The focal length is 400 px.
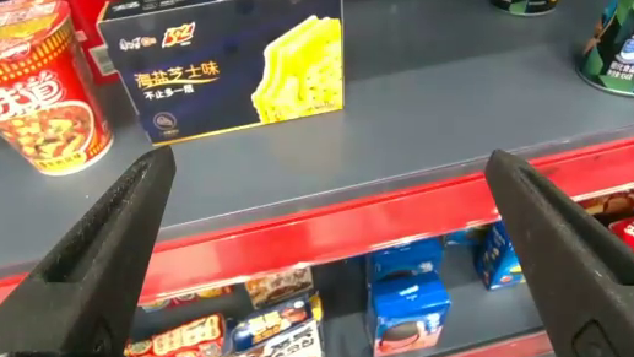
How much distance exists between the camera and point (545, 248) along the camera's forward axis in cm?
9.6

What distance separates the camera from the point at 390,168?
11.46 inches

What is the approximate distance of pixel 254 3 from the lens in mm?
257

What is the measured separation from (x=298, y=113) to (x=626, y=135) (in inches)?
9.68

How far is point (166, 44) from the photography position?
26.0 centimetres

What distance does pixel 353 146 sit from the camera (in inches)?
12.12

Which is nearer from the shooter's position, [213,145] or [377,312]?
[213,145]

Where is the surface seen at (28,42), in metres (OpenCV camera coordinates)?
(-0.171, -0.081, 0.232)

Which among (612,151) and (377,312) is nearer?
(612,151)

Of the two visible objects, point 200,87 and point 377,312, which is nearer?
point 200,87

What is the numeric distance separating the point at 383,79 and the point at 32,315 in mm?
340

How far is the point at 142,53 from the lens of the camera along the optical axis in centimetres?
26.0

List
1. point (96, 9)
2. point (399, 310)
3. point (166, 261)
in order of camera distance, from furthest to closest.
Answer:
point (399, 310), point (96, 9), point (166, 261)

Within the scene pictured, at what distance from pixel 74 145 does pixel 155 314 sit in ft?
1.233

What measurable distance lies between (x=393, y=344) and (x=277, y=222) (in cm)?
42.8

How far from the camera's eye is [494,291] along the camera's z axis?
707 millimetres

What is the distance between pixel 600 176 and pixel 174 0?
12.77 inches

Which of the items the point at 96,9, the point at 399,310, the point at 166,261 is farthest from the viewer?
the point at 399,310

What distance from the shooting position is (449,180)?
0.289 metres

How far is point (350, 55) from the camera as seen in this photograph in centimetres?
39.6

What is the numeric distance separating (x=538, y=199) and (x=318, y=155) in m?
0.209

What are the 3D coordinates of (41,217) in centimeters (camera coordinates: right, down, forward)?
(-19.4, 2.8, 27.5)

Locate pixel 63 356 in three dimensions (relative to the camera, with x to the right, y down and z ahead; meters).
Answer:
(-0.040, 0.028, 0.061)
